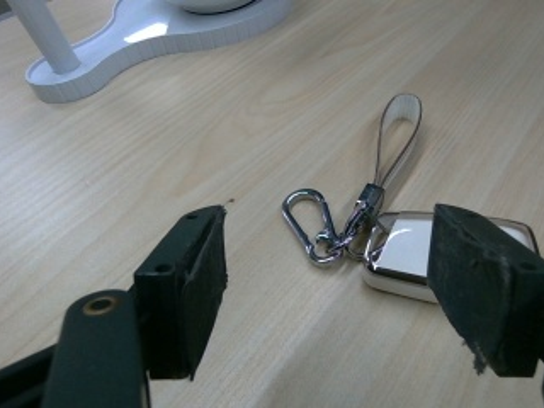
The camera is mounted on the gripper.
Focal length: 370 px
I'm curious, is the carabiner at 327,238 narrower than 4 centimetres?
yes
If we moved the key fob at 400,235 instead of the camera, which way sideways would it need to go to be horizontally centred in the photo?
left
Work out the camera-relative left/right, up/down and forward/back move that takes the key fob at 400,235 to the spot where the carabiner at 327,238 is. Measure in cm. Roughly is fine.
3 left / 0 down / 1 forward
